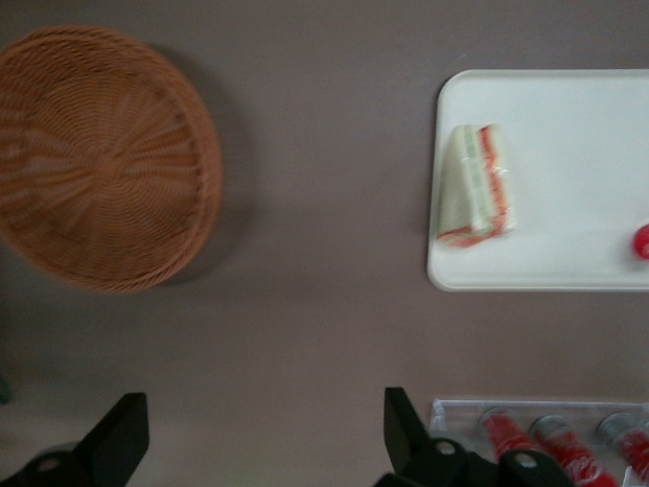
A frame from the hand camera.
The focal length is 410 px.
**Question:** What's the range from the camera to the tray near (575, 247)?
**Answer:** approximately 515 millimetres

**Question:** How far is the reddish-brown wicker basket near (99, 156) to the tray near (575, 247)?
**Answer:** approximately 609 millimetres

**Question:** Camera-to-reddish-brown wicker basket near (99, 156) range?
**Answer:** approximately 500 millimetres

**Question:** Find the depth of the spot at (395, 395).
**Answer:** approximately 138 millimetres

**Question:** I'm wondering how far the spot at (378, 309) is from the spot at (492, 131).
**Answer:** approximately 265 millimetres

**Question:** Depth estimate for the spot at (174, 184), please.
**Answer:** approximately 503 millimetres

**Question:** what depth is the spot at (607, 18) at
**Answer:** approximately 457 millimetres

**Question:** Determine the distance from the spot at (607, 18) to the spot at (361, 310).
**Answer:** approximately 445 millimetres

